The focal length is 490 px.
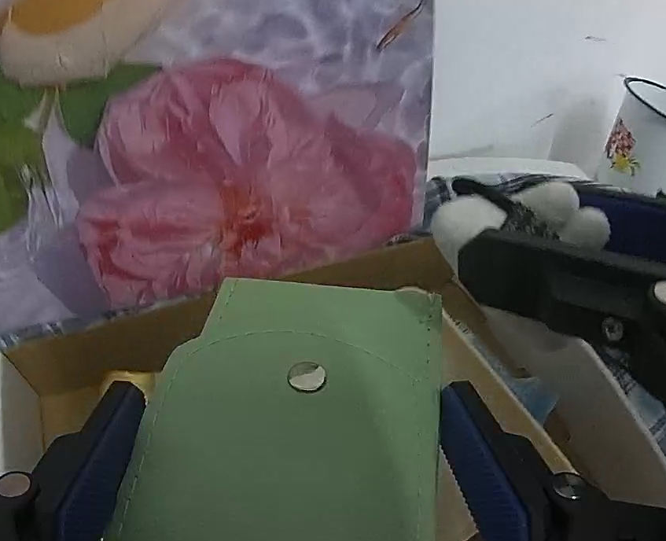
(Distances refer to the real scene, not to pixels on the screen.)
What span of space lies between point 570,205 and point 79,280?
0.214 meters

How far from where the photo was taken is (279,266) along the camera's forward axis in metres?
0.256

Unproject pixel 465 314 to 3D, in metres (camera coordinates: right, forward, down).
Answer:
(0.071, 0.251, 0.024)

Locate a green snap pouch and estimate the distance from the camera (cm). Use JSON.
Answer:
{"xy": [292, 476], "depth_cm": 9.6}

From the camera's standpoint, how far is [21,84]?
161mm

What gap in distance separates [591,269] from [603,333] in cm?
1.3

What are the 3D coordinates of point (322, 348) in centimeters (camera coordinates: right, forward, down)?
(-0.3, 12.4, 2.0)

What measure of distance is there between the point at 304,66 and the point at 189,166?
7.0cm

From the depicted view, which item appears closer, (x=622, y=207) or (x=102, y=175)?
(x=622, y=207)

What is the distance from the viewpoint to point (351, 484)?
0.096m

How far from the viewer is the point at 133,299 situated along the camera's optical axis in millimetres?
232

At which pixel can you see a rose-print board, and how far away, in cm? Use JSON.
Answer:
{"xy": [135, 5], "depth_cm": 16.5}

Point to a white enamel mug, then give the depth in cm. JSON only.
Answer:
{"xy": [662, 138], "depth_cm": 30.2}

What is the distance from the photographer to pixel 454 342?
0.642 feet

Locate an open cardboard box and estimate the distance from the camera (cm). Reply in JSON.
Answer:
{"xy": [13, 398], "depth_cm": 15.3}

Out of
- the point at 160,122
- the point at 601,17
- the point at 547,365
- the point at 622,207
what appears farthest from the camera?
the point at 601,17

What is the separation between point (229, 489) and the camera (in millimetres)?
92

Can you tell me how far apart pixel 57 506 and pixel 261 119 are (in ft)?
0.607

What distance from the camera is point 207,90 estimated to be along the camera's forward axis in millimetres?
196

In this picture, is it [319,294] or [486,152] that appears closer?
[319,294]

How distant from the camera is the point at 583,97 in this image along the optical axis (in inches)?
15.90
